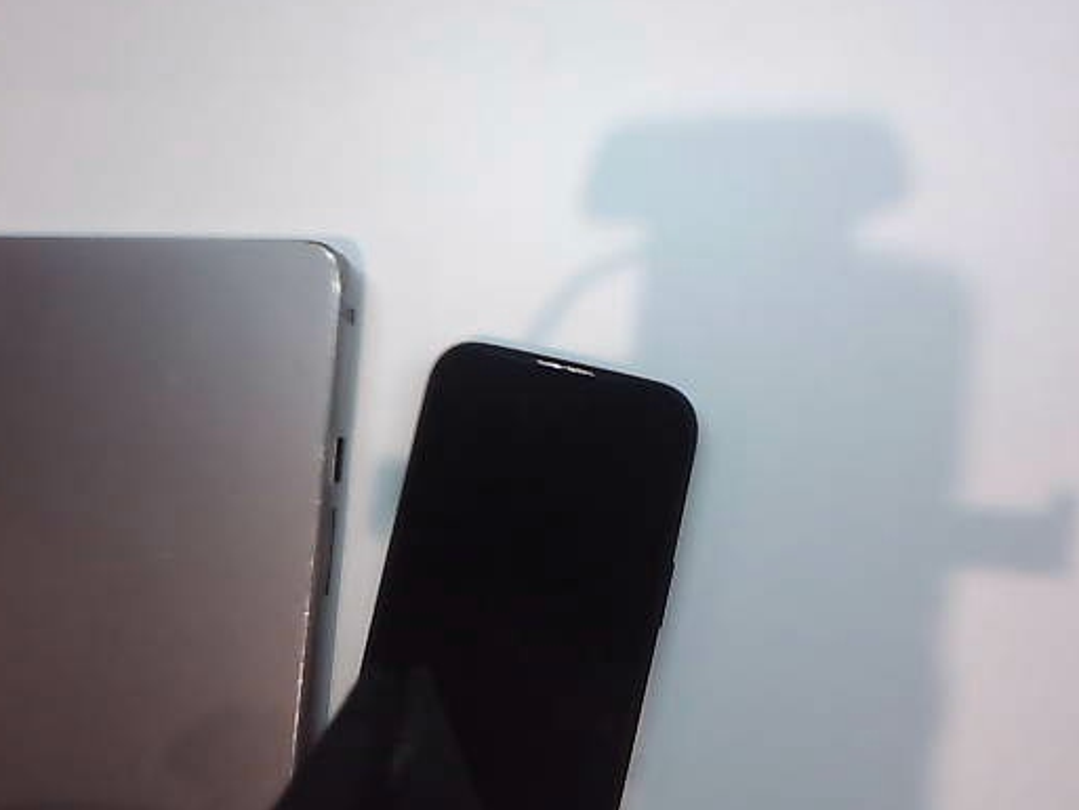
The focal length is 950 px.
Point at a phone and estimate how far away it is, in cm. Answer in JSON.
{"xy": [545, 489], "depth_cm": 26.6}
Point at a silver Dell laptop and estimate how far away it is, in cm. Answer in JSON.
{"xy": [78, 438], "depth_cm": 30.0}
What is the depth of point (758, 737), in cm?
25.5
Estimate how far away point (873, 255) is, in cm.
25.6
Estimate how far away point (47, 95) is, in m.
0.339
